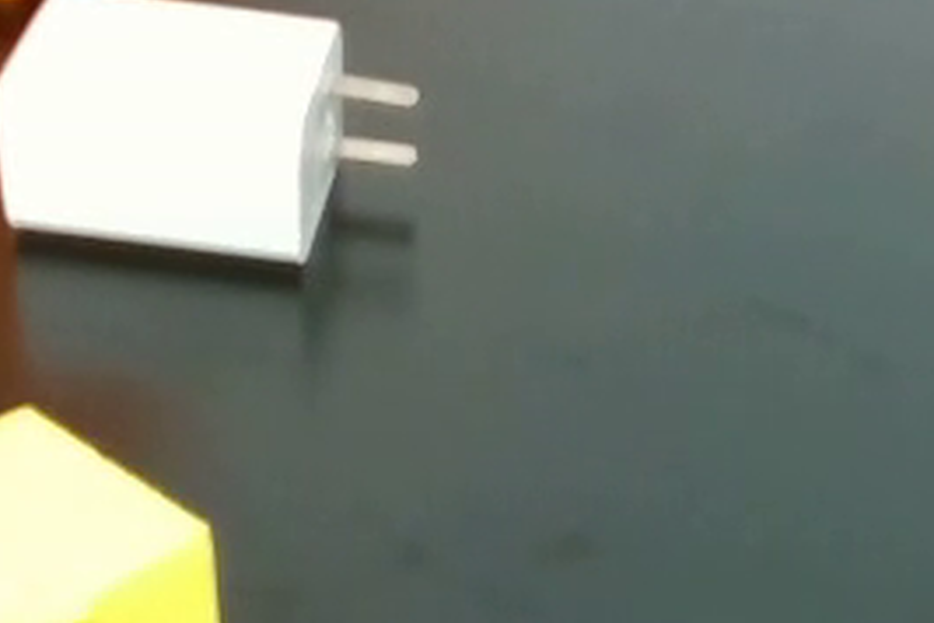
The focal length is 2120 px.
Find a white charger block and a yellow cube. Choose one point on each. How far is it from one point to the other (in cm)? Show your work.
White charger block: at (173, 124), depth ≈ 36.4 cm
Yellow cube: at (19, 603), depth ≈ 25.8 cm
Offset across the image ≈ 8.3 cm
Depth offset = 36.4 − 25.8 = 10.6 cm
Total distance = √(offset across the image² + depth offset²) = √(8.3² + 10.6²) = 13.5 cm
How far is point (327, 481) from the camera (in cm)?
33.8
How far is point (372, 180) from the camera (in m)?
0.407
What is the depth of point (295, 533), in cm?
32.7
